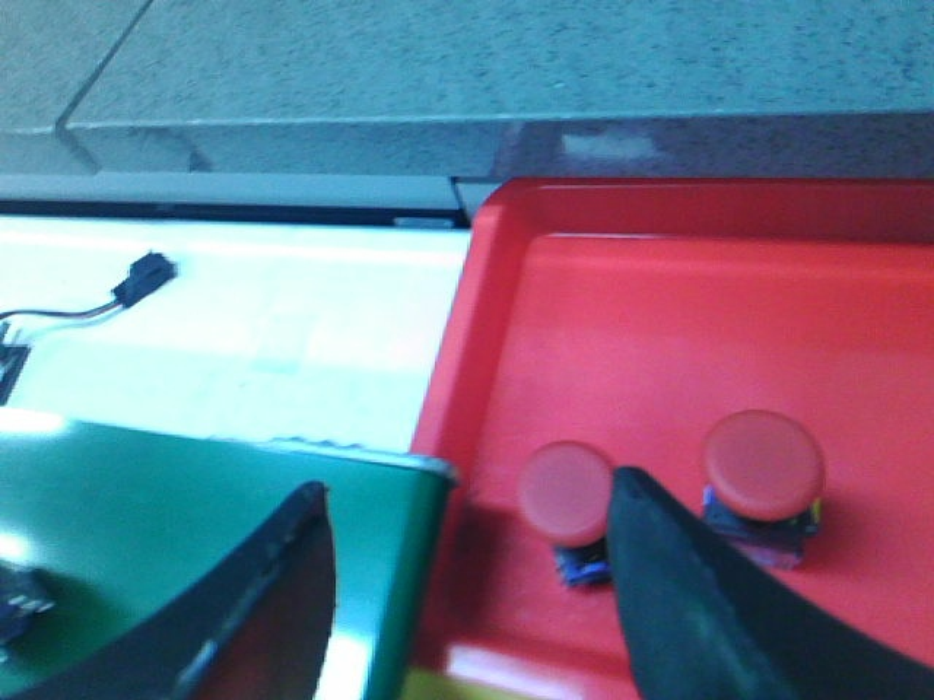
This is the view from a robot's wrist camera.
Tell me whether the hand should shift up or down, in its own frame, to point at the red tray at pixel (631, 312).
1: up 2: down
2
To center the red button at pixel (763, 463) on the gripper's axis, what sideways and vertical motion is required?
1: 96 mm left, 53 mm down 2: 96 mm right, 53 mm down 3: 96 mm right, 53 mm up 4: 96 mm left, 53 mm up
2
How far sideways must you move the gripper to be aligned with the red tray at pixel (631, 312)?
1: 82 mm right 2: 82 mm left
1
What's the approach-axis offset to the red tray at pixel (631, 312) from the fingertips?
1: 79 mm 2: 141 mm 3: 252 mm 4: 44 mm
3
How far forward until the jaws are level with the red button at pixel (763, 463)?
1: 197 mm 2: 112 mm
2
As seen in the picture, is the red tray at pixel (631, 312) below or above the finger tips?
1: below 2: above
2
